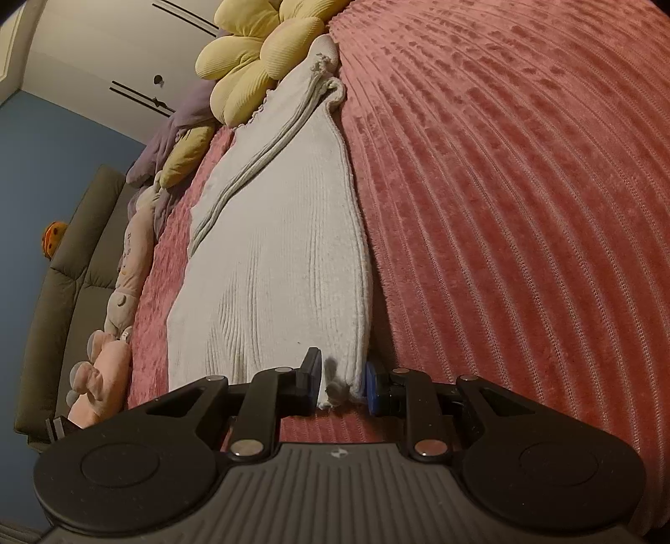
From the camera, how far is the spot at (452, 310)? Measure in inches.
5.2in.
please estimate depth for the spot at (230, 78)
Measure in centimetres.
64.3cm.
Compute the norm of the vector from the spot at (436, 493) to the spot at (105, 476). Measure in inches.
2.4in.
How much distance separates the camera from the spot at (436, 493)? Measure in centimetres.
4.3cm.
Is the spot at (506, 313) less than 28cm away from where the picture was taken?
Yes.
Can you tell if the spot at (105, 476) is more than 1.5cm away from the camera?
Yes.
